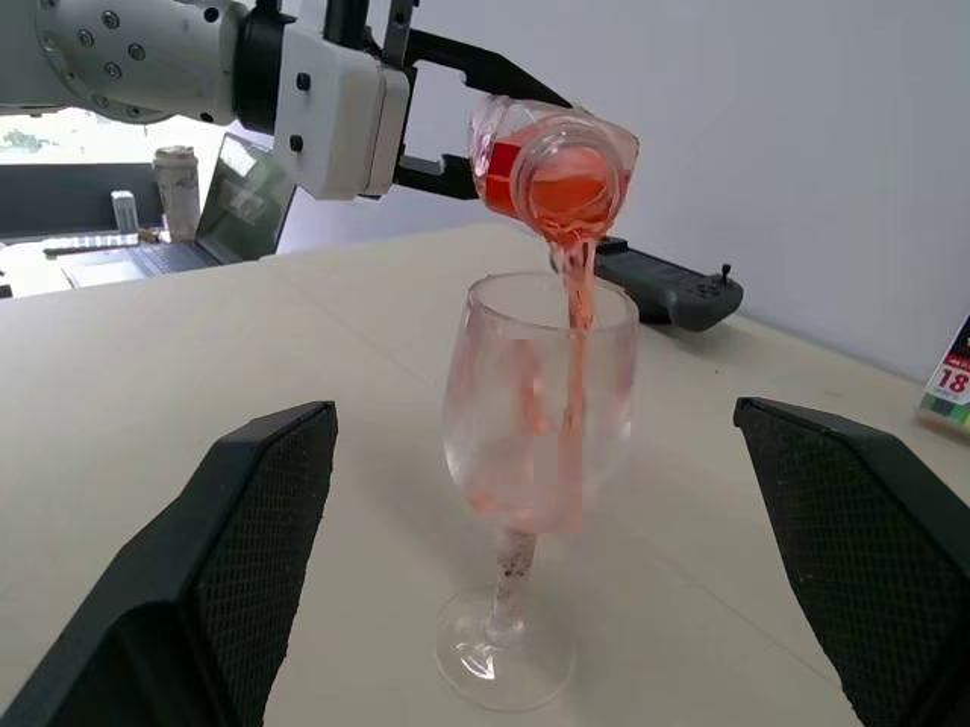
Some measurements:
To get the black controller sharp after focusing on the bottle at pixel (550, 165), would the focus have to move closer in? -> No.
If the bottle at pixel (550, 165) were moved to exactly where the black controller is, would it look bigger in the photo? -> No.
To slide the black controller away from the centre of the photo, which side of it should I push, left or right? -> Left.
